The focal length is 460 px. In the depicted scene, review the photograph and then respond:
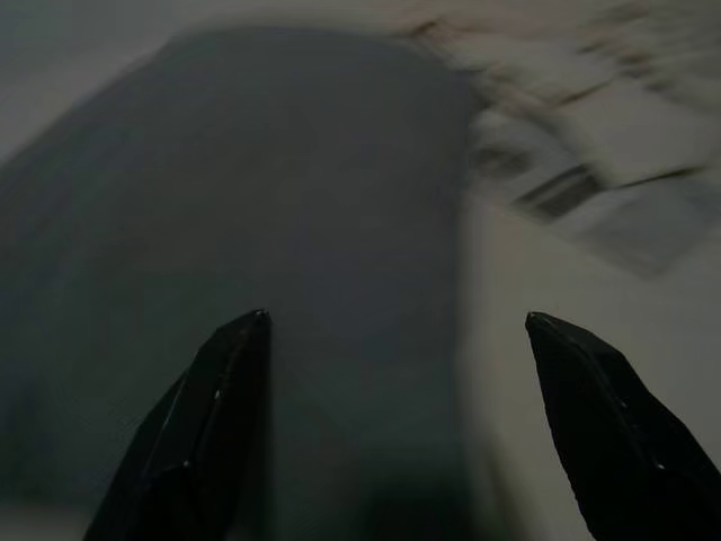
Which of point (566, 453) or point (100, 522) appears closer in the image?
point (100, 522)

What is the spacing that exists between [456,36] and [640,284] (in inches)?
17.64

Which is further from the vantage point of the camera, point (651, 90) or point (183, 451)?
point (651, 90)

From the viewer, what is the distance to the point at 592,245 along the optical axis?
278 mm

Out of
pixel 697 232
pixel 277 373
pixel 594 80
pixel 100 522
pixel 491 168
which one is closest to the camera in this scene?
pixel 100 522

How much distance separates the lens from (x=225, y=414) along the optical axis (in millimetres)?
80

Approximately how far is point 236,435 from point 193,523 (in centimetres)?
1.6

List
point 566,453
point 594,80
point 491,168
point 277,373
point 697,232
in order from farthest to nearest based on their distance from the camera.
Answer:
point 594,80 > point 491,168 > point 697,232 > point 277,373 > point 566,453

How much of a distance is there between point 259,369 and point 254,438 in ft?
0.049

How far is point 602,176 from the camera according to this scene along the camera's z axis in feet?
1.088

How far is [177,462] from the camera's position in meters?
0.068

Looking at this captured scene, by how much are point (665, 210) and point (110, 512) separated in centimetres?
33.7

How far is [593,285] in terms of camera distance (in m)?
0.252

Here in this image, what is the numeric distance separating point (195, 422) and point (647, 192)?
33.6 centimetres

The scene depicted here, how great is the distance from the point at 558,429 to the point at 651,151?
0.323 metres

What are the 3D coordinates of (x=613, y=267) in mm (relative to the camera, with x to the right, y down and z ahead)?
(145, 3, 262)

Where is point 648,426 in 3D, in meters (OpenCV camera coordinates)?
(0.046, 0.026, 0.072)

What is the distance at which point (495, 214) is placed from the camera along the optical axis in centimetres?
30.9

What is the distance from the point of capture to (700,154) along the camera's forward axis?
333 mm

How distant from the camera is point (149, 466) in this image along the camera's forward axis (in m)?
0.068

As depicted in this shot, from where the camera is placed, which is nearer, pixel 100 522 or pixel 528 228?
pixel 100 522

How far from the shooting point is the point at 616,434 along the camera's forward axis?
2.93 inches

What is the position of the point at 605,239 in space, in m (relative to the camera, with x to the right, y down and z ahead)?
(0.151, -0.015, 0.282)
